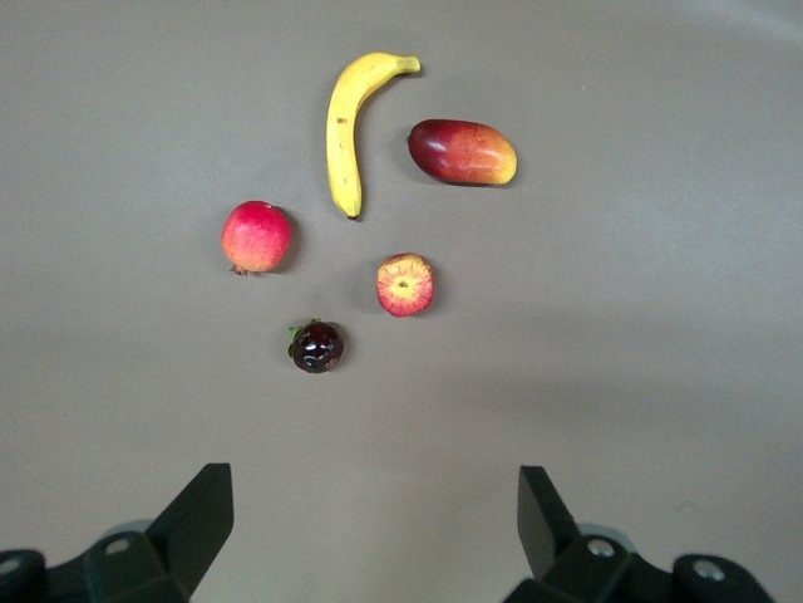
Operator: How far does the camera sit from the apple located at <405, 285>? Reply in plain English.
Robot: The apple located at <405, 285> sits 52.7 centimetres from the camera.
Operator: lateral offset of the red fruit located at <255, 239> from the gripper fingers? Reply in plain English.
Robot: To line the gripper up with the red fruit located at <255, 239>, it needs to move 15.2 centimetres to the left.
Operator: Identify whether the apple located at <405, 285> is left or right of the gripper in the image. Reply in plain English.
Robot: Aligning the TCP with the apple located at <405, 285> requires a shift to the right.
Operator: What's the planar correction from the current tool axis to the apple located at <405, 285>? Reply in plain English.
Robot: Aligning the claw with the apple located at <405, 285> in the end effector's frame takes 1.0 centimetres to the right and 5.3 centimetres up.
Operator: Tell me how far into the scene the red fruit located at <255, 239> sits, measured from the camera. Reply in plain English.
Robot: The camera sees the red fruit located at <255, 239> at a depth of 52.3 centimetres.
